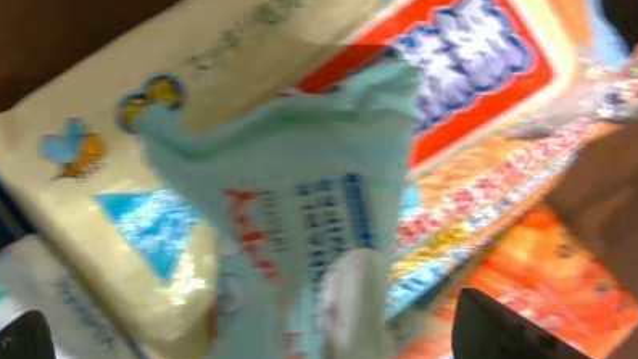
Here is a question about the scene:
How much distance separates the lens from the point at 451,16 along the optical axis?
0.486 feet

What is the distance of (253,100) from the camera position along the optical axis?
13.8cm

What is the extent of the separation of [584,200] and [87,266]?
0.18 metres

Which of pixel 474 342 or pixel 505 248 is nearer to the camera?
pixel 474 342

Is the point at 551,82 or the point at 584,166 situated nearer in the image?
the point at 551,82

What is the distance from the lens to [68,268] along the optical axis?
13.9 centimetres

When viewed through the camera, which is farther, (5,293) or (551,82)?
(551,82)

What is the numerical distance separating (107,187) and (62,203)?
1.3cm

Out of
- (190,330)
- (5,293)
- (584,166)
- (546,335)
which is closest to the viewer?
(546,335)

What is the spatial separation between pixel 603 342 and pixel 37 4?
0.697 ft

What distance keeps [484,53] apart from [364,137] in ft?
0.15

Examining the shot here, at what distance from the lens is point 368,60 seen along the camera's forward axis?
0.472 feet

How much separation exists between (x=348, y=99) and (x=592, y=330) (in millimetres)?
112

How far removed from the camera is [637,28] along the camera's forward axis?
0.524ft

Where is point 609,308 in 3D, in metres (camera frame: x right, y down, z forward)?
(0.091, 0.041, 0.183)

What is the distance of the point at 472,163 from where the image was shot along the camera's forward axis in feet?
0.53

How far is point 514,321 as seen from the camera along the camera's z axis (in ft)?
0.28

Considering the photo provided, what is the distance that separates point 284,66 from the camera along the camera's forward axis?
140mm

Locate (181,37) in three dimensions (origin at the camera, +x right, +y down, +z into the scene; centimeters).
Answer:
(-3.7, -3.9, 13.7)

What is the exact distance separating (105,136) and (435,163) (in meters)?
0.09

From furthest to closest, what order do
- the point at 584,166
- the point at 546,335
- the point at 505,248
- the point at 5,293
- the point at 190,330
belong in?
the point at 584,166, the point at 505,248, the point at 190,330, the point at 5,293, the point at 546,335

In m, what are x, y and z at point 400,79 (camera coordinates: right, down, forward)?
(0.021, -0.027, 0.146)

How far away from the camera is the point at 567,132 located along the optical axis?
0.17 metres
